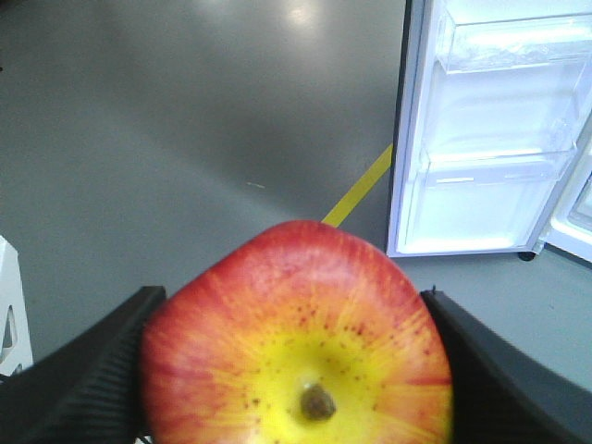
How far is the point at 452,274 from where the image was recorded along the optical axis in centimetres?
126.0

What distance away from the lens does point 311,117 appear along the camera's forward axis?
177.2cm

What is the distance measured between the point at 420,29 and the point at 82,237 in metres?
1.222

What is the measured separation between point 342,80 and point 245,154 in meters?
0.562

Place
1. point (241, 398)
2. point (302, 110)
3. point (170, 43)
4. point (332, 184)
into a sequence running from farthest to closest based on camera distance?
point (170, 43) > point (302, 110) > point (332, 184) > point (241, 398)

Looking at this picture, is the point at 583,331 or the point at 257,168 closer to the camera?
the point at 583,331

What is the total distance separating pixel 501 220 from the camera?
3.706 ft

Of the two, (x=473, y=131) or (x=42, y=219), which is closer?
(x=473, y=131)

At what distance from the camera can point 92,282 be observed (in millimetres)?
1367

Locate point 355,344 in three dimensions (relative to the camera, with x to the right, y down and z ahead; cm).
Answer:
(1.2, 2.8, 9.4)

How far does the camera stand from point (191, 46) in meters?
2.228

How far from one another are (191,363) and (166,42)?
2436 mm

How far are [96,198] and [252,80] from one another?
0.822m

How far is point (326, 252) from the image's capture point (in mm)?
99

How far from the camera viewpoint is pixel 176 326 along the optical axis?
0.093m

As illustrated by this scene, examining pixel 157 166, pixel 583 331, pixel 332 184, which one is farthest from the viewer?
pixel 157 166

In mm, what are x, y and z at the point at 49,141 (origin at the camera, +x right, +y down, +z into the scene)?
(-980, -254, 1842)

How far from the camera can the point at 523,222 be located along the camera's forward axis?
3.711ft

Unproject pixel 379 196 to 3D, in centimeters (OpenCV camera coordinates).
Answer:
(27.0, -3.0, 147.1)

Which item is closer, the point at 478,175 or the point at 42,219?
the point at 478,175

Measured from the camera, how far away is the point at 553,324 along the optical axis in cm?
114.2

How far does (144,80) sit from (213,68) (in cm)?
31.1

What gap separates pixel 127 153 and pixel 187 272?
63.9cm
